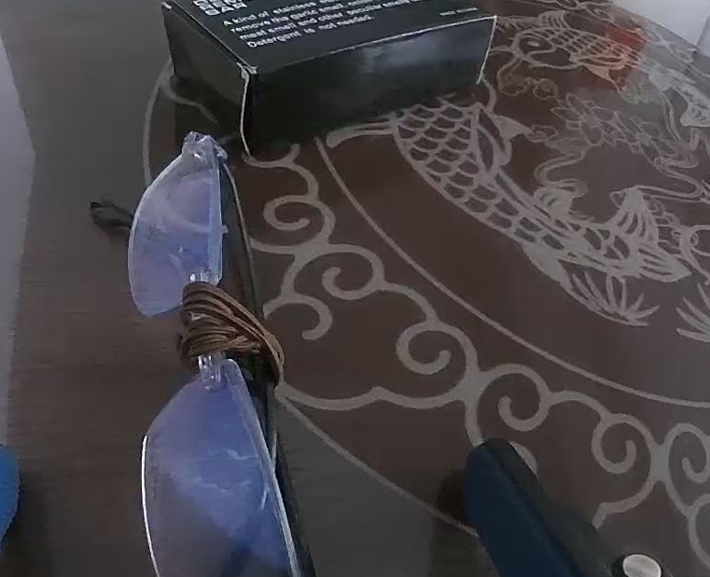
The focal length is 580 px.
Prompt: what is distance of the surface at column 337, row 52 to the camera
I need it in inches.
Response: 6.0 in

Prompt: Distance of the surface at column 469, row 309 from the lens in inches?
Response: 5.8 in

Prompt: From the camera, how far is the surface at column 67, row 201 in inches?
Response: 5.8 in

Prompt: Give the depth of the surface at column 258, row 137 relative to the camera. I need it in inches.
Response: 6.3 in

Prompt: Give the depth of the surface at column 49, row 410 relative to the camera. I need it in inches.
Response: 4.4 in

